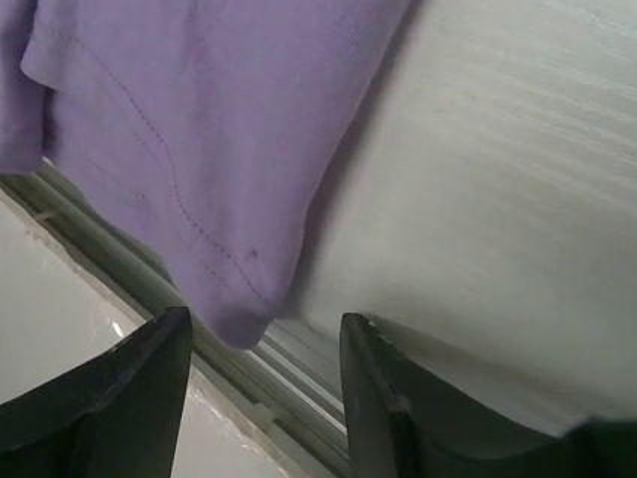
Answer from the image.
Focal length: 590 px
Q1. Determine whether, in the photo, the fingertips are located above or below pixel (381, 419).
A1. above

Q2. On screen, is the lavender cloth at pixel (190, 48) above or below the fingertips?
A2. above

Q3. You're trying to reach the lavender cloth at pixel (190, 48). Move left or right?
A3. left

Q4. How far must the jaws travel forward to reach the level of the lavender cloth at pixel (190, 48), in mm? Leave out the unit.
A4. 60

